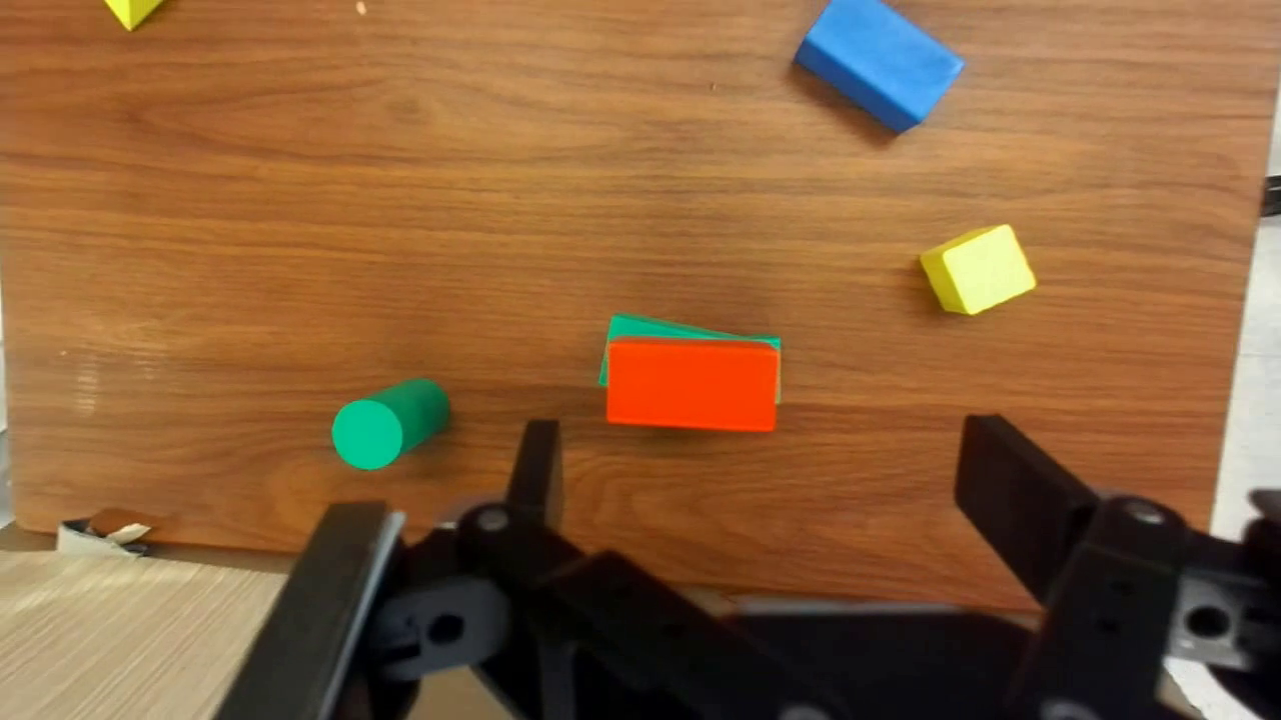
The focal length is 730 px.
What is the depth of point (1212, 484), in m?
0.345
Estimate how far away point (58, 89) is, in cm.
35.6
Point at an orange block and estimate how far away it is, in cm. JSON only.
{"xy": [687, 383], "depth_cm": 27.0}
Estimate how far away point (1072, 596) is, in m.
0.090
